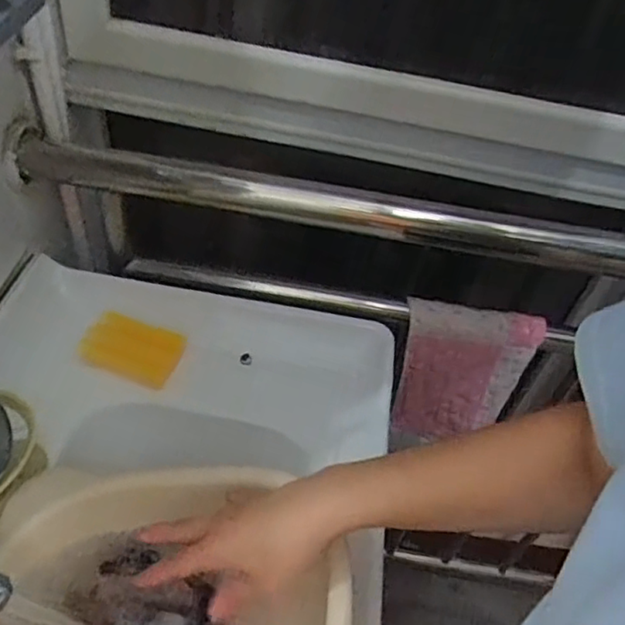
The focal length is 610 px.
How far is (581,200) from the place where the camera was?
0.745 meters

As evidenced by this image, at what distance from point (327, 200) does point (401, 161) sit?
0.380 ft

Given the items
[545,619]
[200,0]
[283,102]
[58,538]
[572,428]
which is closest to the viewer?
[545,619]

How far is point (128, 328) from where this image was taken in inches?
28.72

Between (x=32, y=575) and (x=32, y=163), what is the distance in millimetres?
437

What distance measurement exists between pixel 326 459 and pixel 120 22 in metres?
0.529

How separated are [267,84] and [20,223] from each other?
0.336 meters

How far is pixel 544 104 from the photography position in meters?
0.649

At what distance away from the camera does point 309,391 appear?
727mm

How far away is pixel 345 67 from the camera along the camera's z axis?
2.138 ft

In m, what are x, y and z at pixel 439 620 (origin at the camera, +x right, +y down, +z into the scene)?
(0.278, 0.673, 1.334)

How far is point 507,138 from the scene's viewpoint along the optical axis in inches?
26.88

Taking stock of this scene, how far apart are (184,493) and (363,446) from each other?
21.7 centimetres

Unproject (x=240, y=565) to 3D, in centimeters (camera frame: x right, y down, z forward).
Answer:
(-5.1, 18.1, 43.8)

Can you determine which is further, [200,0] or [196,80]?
[200,0]

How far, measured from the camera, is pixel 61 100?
71.9cm

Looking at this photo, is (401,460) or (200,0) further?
(200,0)

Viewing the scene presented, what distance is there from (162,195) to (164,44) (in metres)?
0.163

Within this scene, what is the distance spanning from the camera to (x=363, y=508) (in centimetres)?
42.6

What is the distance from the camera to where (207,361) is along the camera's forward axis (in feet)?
2.386

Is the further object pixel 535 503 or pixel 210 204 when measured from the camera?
pixel 210 204

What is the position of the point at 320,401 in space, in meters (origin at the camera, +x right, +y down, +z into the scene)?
(0.010, 0.105, 0.724)

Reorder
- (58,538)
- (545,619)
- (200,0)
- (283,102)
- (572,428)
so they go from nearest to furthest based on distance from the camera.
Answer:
(545,619) → (572,428) → (58,538) → (283,102) → (200,0)
